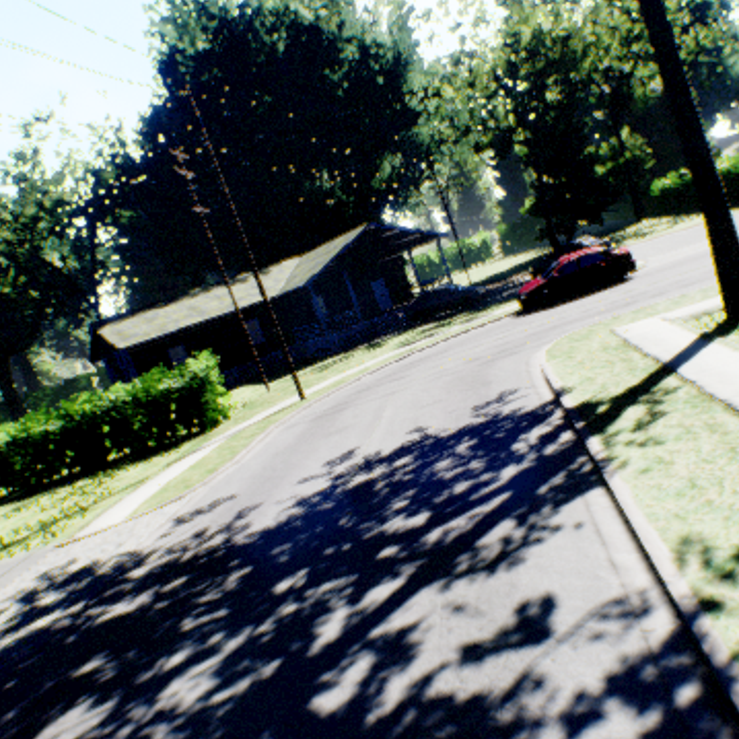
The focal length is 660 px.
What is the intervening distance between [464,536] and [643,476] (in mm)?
2438

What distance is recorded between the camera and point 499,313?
97.5 ft

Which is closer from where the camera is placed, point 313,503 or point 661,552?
point 661,552

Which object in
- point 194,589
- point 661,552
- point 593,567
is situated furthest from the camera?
point 194,589

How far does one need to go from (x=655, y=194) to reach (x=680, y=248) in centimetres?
3353

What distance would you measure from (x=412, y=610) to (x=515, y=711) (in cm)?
221

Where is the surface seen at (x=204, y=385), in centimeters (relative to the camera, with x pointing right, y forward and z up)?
(-649, 2640, -66)

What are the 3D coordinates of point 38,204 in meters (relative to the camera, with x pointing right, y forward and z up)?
(-24.99, 50.91, 12.45)

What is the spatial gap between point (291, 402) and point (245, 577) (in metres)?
15.7

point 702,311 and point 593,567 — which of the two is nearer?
point 593,567

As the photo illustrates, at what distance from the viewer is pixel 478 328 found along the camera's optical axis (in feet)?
92.7

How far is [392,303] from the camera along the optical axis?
157ft

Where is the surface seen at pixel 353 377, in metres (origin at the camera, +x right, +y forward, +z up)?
(-0.61, 26.23, -0.34)

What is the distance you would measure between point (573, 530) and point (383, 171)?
54.3 m

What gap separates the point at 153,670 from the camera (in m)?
8.18

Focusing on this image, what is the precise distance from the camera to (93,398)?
28.3m

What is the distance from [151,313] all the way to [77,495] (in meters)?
21.6

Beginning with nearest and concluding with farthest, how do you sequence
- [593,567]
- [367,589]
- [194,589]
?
[593,567] → [367,589] → [194,589]

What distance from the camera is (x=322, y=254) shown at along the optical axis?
43370mm

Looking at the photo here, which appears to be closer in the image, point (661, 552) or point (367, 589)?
point (661, 552)

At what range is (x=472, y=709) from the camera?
546 centimetres

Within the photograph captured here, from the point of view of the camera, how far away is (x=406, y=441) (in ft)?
47.2

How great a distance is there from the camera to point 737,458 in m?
7.86
